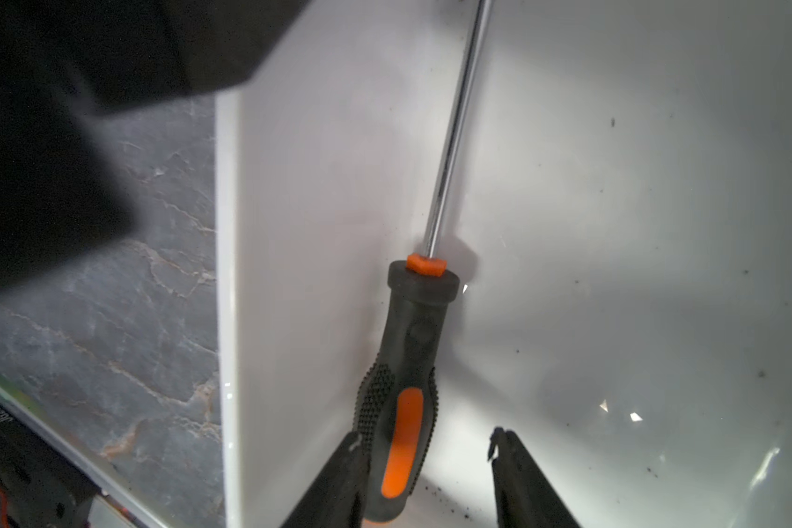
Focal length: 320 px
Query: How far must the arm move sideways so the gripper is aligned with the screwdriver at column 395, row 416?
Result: About 1.1 cm to the left, I think.
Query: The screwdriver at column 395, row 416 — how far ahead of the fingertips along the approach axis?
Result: 1.3 cm.
